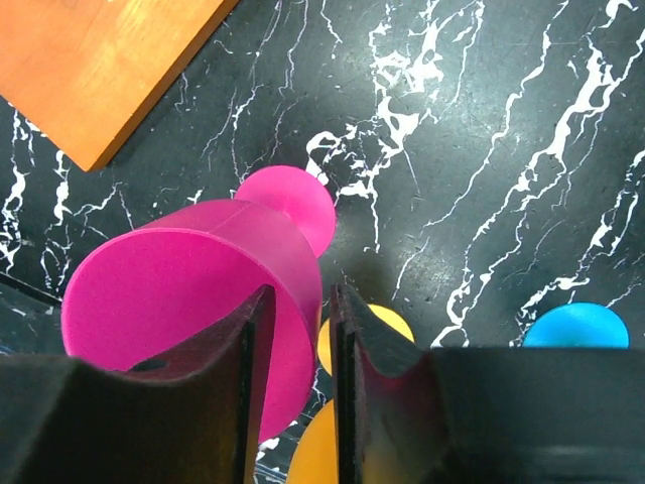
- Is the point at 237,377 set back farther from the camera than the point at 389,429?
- yes
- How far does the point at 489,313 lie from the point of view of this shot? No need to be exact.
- Around 289 millimetres.
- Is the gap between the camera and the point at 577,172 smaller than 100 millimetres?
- no
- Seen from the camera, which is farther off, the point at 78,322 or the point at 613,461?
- It would be the point at 78,322.
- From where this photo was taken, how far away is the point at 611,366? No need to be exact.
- I'd estimate 34 millimetres.
